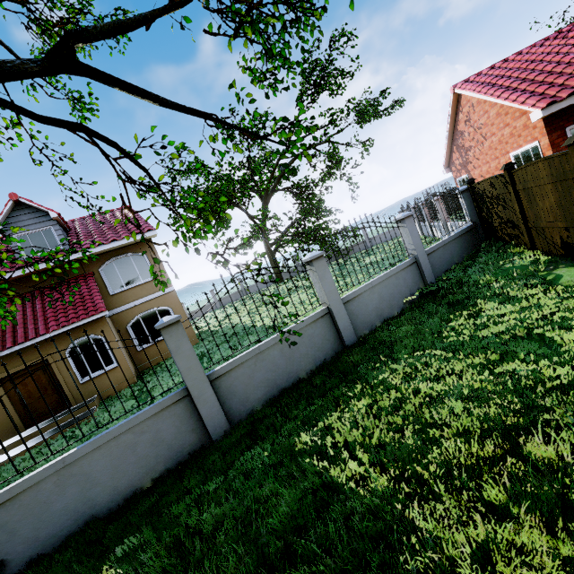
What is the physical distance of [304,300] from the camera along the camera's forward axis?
1516cm

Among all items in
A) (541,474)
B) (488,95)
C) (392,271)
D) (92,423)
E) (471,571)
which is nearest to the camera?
(471,571)

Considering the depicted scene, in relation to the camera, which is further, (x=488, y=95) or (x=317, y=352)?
(x=488, y=95)

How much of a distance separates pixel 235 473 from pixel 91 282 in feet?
39.9

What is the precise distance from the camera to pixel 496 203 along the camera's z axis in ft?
29.2

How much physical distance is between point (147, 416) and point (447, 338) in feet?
19.8

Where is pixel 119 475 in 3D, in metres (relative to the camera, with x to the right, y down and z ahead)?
(-2.86, 3.22, 4.90)

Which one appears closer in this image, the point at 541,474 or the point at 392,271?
the point at 541,474

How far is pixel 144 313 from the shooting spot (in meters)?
14.4

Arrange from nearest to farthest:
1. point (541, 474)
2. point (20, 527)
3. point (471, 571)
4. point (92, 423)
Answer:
point (471, 571), point (541, 474), point (20, 527), point (92, 423)

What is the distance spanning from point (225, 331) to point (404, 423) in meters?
12.1

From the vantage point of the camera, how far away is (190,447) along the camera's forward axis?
5457 millimetres

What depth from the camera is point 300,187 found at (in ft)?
98.3

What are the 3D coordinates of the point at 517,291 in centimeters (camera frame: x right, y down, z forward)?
(508, 11, 634)

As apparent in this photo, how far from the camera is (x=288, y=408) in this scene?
5.46 meters

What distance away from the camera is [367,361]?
6.05 m

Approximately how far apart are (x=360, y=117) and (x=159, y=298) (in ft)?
88.5

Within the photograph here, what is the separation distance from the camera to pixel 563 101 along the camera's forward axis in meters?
8.86

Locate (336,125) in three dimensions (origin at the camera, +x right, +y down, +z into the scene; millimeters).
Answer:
(3984, -12956, 22969)

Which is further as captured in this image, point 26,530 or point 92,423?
point 92,423

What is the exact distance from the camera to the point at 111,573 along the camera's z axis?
3387mm

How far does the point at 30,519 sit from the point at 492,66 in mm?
21224

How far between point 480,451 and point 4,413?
14.3 metres
